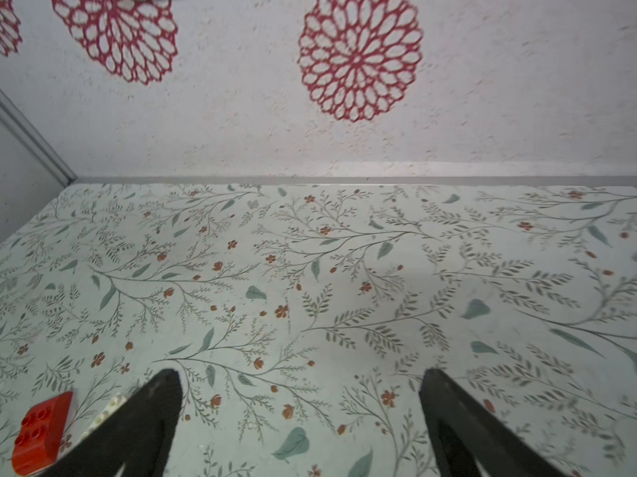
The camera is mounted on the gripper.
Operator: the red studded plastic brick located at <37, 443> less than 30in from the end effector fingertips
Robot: yes
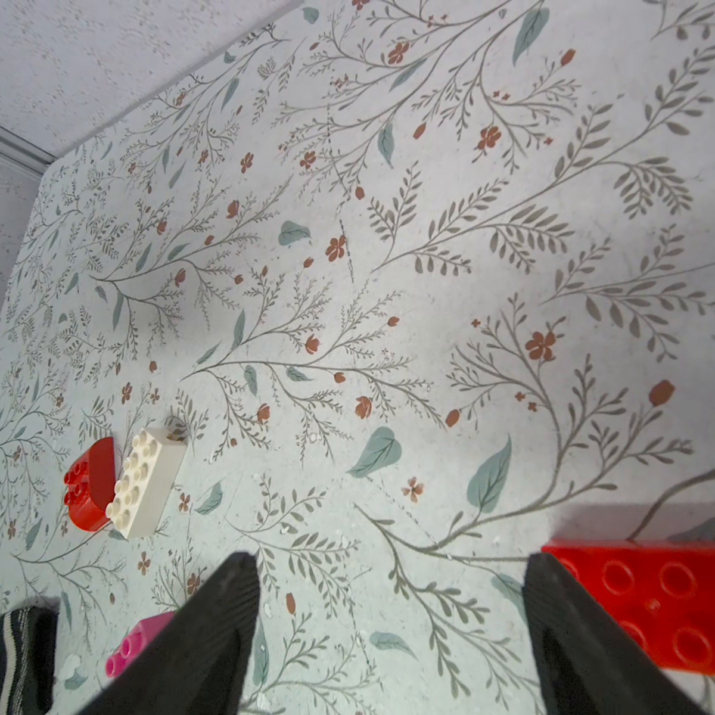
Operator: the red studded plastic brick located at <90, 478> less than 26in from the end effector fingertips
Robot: yes
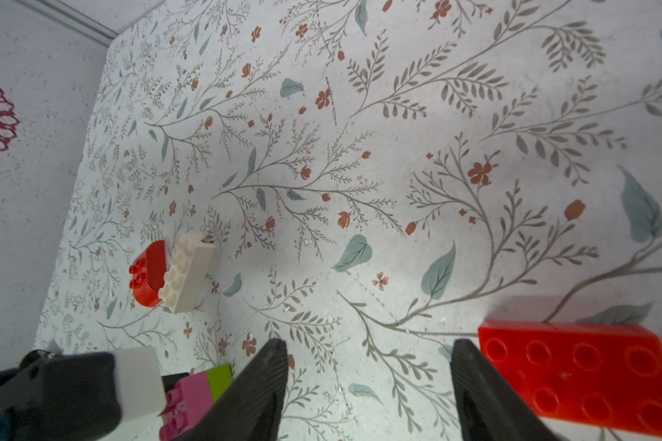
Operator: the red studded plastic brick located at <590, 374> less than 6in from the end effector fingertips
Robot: yes
